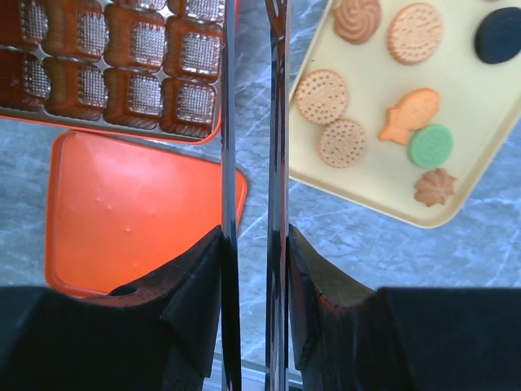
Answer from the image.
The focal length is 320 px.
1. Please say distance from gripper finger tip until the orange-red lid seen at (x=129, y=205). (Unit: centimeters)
The gap is 22.2 cm.
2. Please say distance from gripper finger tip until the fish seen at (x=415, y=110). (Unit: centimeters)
The gap is 22.7 cm.
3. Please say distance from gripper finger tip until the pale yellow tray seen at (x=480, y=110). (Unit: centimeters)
The gap is 29.5 cm.
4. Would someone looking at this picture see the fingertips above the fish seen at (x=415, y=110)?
No.
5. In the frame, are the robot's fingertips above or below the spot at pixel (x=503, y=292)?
In the frame, the robot's fingertips are above the spot at pixel (x=503, y=292).
